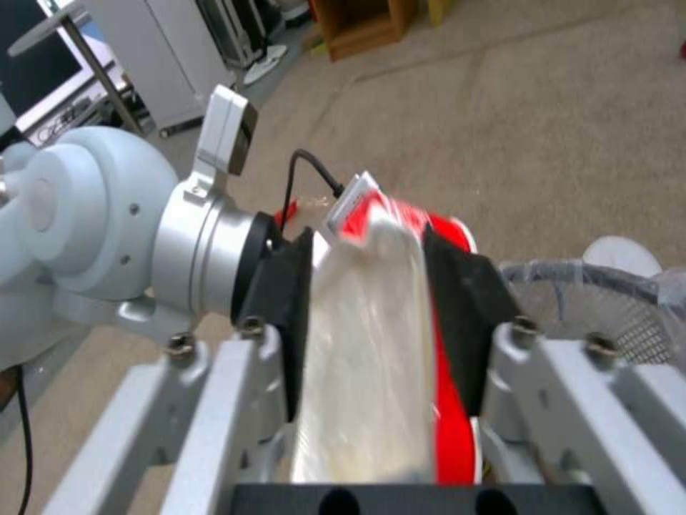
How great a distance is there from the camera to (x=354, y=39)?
173.7 centimetres

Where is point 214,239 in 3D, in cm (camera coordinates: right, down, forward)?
(-9.0, -1.1, 24.1)

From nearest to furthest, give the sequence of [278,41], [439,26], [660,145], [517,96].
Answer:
1. [660,145]
2. [517,96]
3. [439,26]
4. [278,41]

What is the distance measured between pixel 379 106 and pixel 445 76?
0.828 feet

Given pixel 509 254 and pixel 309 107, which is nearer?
pixel 509 254

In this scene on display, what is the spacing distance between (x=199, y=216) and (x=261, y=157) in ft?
4.441

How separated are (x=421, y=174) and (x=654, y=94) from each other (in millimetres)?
541

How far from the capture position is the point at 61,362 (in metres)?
1.279

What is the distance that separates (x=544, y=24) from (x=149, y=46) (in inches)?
77.71

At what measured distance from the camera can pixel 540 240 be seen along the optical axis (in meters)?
0.710

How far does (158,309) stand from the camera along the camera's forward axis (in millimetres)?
258

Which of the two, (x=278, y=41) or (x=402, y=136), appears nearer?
(x=402, y=136)

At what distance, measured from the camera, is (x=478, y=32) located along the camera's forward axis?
1342 millimetres

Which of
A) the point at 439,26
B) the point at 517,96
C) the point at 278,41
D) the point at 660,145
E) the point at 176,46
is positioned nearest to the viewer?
the point at 660,145

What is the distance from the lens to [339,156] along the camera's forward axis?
1253 mm

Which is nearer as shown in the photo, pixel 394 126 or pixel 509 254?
pixel 509 254

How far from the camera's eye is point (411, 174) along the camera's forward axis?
1012 mm

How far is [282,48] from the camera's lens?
2.353 m

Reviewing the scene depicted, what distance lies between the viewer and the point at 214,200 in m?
0.251

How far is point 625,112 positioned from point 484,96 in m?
0.370

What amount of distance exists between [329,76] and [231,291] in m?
1.660

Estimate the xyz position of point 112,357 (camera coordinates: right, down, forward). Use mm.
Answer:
(-764, 240, 1139)

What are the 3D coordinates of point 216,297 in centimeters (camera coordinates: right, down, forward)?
(-9.0, 2.0, 24.3)
